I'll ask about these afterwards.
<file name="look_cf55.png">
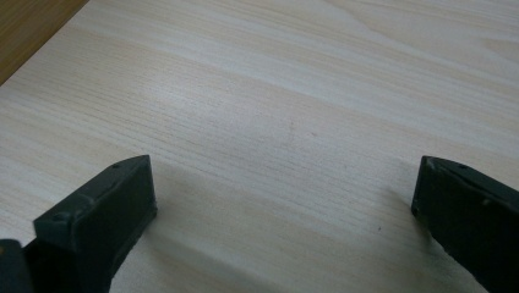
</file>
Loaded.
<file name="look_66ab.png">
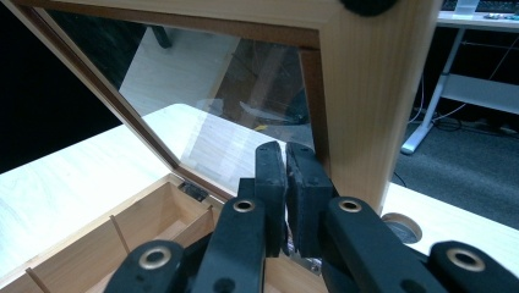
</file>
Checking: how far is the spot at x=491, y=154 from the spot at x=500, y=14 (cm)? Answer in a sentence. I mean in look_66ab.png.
The Euclidean distance from the spot at x=491, y=154 to the spot at x=500, y=14 measures 77.5 cm.
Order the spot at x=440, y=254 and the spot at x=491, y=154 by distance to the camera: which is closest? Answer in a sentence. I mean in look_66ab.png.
From the camera's viewpoint, the closer of the spot at x=440, y=254 and the spot at x=491, y=154 is the spot at x=440, y=254.
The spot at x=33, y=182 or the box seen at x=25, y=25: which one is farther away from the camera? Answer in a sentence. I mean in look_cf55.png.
As for the spot at x=33, y=182 and the box seen at x=25, y=25, the farther away is the box seen at x=25, y=25.
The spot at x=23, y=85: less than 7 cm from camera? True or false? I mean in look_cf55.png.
false
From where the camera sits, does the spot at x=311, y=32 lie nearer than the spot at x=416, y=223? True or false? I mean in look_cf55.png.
false
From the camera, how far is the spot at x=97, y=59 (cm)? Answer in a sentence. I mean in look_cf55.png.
The camera is separated from the spot at x=97, y=59 by 13.2 cm.
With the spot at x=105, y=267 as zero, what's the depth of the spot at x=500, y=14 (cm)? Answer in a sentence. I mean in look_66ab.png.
Along the optical axis, the spot at x=500, y=14 lies beyond the spot at x=105, y=267 by 81.6 cm.
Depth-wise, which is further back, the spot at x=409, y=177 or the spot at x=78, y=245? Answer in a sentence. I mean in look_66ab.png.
Given the spot at x=409, y=177 and the spot at x=78, y=245, the farther one from the lens is the spot at x=409, y=177.
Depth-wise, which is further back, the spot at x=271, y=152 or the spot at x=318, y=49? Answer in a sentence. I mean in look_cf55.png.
Ranking the spot at x=271, y=152 and the spot at x=318, y=49 by depth, the farther comes out as the spot at x=318, y=49.
